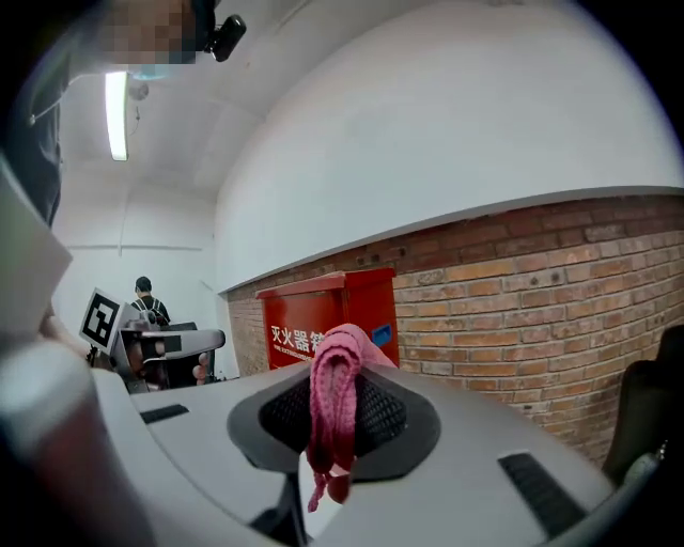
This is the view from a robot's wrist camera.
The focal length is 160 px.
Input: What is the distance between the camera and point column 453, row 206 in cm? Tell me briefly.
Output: 37.4 cm from the camera.
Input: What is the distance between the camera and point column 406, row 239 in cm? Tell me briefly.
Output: 59.6 cm from the camera.
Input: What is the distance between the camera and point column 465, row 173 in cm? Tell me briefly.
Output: 34.0 cm from the camera.
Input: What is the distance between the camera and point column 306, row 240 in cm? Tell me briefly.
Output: 76.1 cm from the camera.
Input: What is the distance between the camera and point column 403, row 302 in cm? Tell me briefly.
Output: 60.8 cm from the camera.
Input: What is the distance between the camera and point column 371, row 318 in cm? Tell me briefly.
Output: 27.9 cm from the camera.
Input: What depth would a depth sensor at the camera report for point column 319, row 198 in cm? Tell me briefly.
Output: The camera is 70.0 cm from point column 319, row 198.
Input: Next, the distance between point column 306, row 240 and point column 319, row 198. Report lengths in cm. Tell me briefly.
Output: About 21.2 cm.
